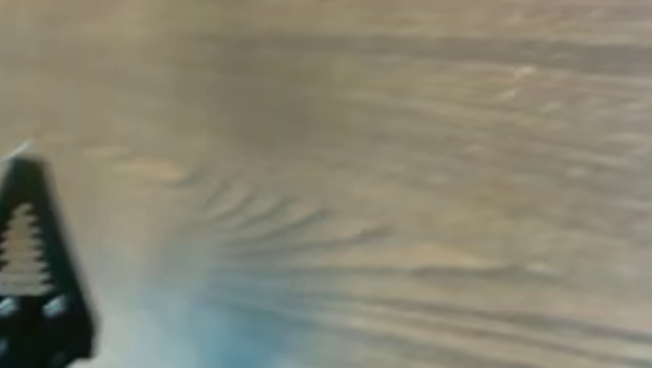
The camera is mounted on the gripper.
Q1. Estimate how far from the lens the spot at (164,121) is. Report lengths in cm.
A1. In camera coordinates, the spot at (164,121) has a depth of 55.8 cm.

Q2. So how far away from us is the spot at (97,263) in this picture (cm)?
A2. As far as I can tell, the spot at (97,263) is 64.1 cm from the camera.

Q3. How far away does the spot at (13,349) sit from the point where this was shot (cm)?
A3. The depth of the spot at (13,349) is 30.5 cm.

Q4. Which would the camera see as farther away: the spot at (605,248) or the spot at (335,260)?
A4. Between the spot at (335,260) and the spot at (605,248), the one that lies farther from the camera is the spot at (335,260).

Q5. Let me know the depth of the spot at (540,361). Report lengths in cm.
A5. The camera sees the spot at (540,361) at a depth of 33.5 cm.

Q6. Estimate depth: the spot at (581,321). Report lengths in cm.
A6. The distance between the lens and the spot at (581,321) is 32.3 cm.

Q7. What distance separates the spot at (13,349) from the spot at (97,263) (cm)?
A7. The distance separating the spot at (13,349) and the spot at (97,263) is roughly 34.2 cm.

